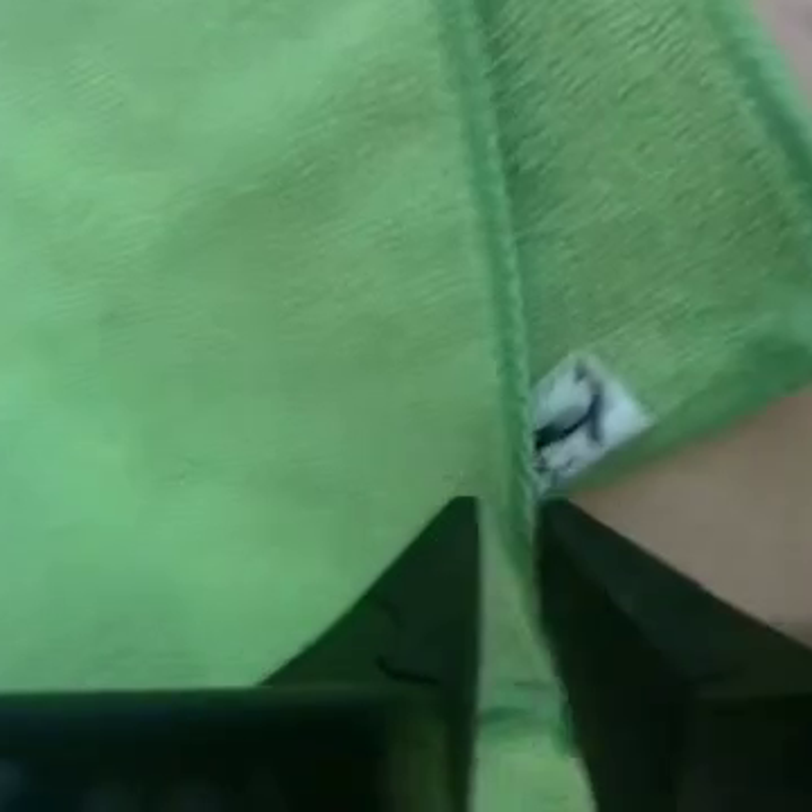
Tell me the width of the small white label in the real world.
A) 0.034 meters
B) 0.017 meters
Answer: B
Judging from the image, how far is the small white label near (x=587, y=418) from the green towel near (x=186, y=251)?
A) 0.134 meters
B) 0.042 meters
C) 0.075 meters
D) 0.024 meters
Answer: C
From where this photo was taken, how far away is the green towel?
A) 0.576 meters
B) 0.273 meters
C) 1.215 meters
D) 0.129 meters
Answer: D
